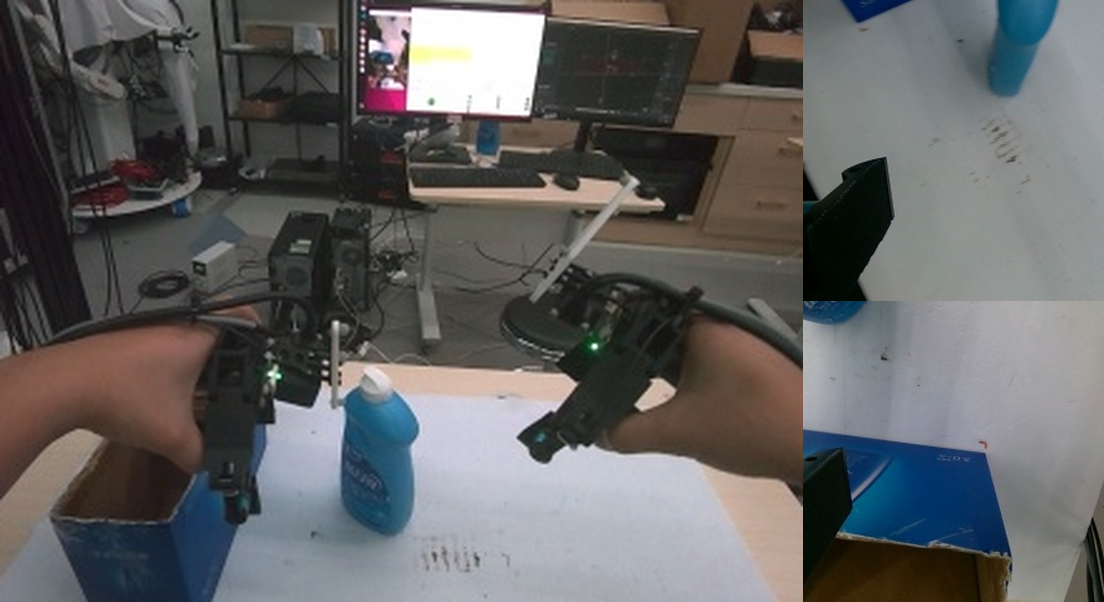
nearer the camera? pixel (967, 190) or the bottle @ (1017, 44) bottle @ (1017, 44)
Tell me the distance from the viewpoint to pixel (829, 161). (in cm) 37.1
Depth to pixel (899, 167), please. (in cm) 36.3
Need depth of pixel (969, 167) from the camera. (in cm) 35.6
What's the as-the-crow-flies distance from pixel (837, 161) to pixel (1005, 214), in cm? 22.6
